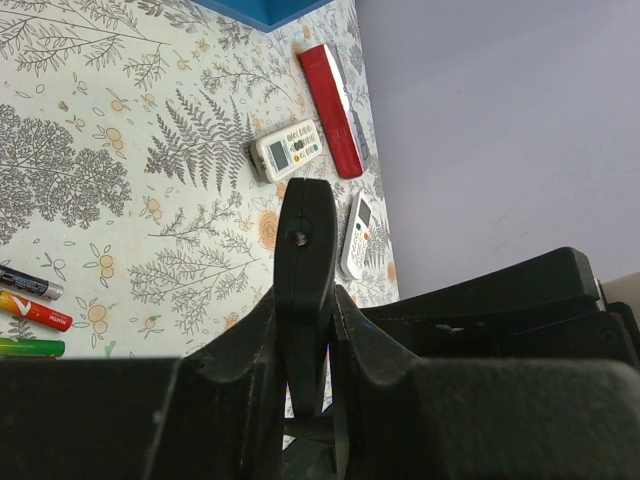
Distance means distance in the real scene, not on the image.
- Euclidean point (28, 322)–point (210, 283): 14.9 centimetres.
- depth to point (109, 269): 27.9 centimetres.
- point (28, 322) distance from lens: 23.2 centimetres.
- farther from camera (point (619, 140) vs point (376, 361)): Point (619, 140).
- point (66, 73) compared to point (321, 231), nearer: Point (321, 231).
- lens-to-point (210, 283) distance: 35.9 centimetres.
